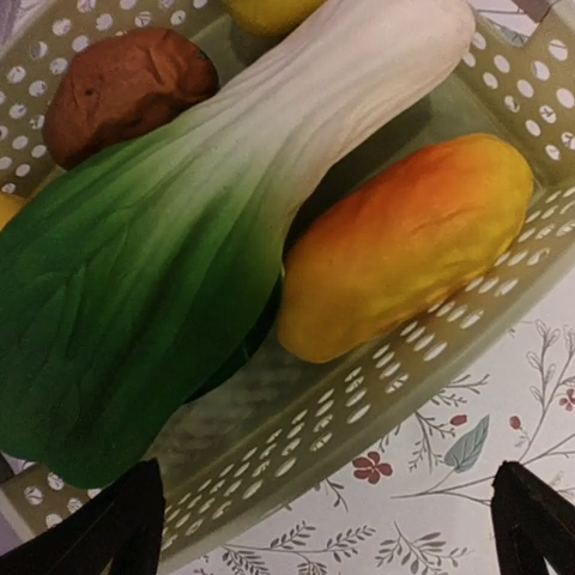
A puck slides from the yellow-orange fruit seen at (424, 228) horizontally toward the right border of the image. Will it go over the image's central vertical line? no
If this image were displayed normally, would the yellow-orange fruit seen at (424, 228) show up on the right or left half? right
